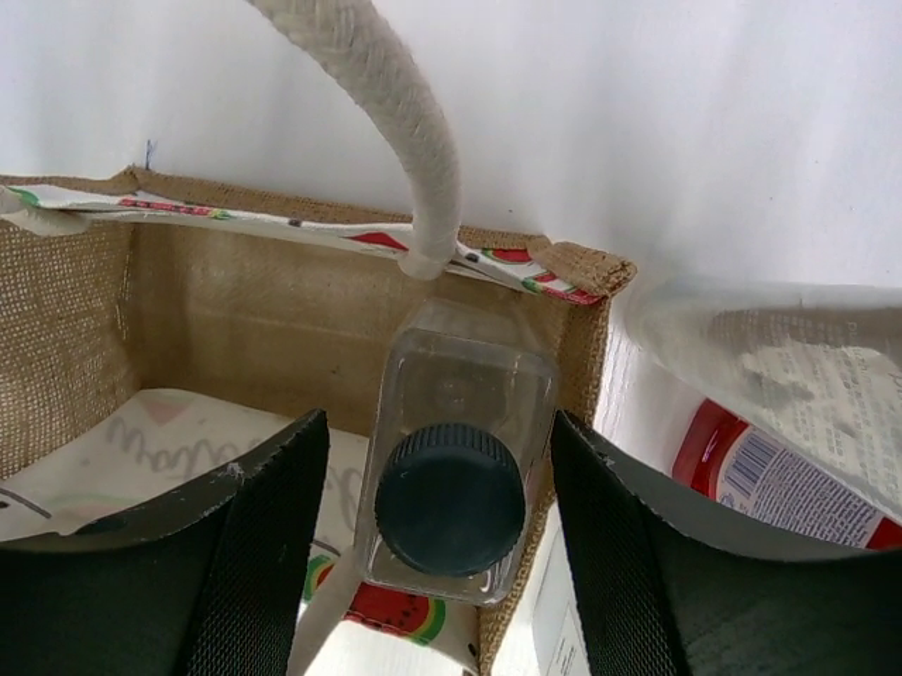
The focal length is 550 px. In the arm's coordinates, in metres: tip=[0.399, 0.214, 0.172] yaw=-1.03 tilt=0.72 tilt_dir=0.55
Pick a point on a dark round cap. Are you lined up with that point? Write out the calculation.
Dark round cap: at (451, 493)
Where the gripper would land if lowered straight down: (437, 417)
Gap right in the image ≈ 0.004 m
Gap up in the image ≈ -0.011 m
Image right, in the arm's axes = (cos(yaw), sin(yaw)) = (cos(-1.03), sin(-1.03)) = (0.515, -0.857)
Image up, in the arm's axes = (-sin(yaw), cos(yaw)) = (0.857, 0.515)
Move = gap right × image right + gap up × image up = 0.004 × (0.515, -0.857) + (-0.011) × (0.857, 0.515) = (-0.007, -0.009) m
Goal = tip + move = (0.399, 0.214) + (-0.007, -0.009) = (0.392, 0.205) m
Length of the move = √((-0.007)² + (-0.009)²) = 0.011 m
Lined up (within 0.02 m)? 0.011 < 0.02, so yes
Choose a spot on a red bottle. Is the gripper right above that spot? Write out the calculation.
Red bottle: at (789, 479)
Where the gripper would land if lowered straight down: (437, 417)
Gap right in the image ≈ 0.147 m
Gap up in the image ≈ -0.048 m
Image right, in the arm's axes = (cos(yaw), sin(yaw)) = (cos(-1.03), sin(-1.03)) = (0.515, -0.857)
Image up, in the arm's axes = (-sin(yaw), cos(yaw)) = (0.857, 0.515)
Move = gap right × image right + gap up × image up = 0.147 × (0.515, -0.857) + (-0.048) × (0.857, 0.515) = (0.035, -0.151) m
Goal = tip + move = (0.399, 0.214) + (0.035, -0.151) = (0.434, 0.063) m
Length of the move = √(0.035² + (-0.151)²) = 0.155 m
Lined up (within 0.02 m)? 0.155 ≥ 0.02, so no
